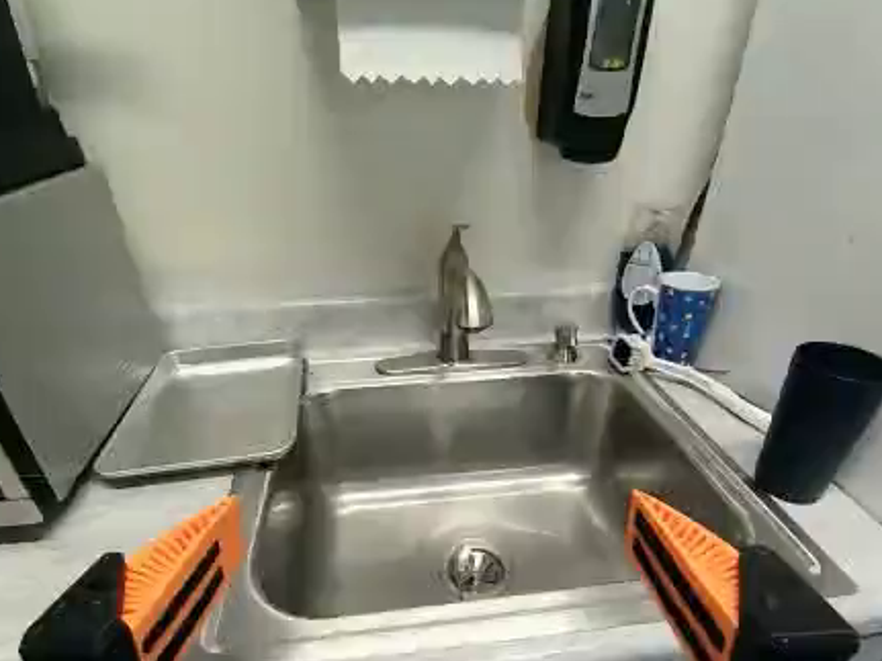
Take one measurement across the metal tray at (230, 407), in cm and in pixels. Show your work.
True size ≈ 23.3 cm
Endpoints: (126, 419), (299, 400)
Size in the image = √((299 - 126)² + (419 - 400)²) = 174 px
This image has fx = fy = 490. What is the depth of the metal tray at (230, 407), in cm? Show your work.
Depth = focal length · true size / size in the image = 490 · 23.3 / 174 = 65.6 cm
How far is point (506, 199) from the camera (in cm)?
80.8
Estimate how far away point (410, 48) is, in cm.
52.4
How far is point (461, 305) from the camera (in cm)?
58.2
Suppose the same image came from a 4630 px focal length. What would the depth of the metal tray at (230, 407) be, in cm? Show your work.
Depth = focal length · true size / size in the image = 4630 · 23.3 / 174 = 620.0 cm
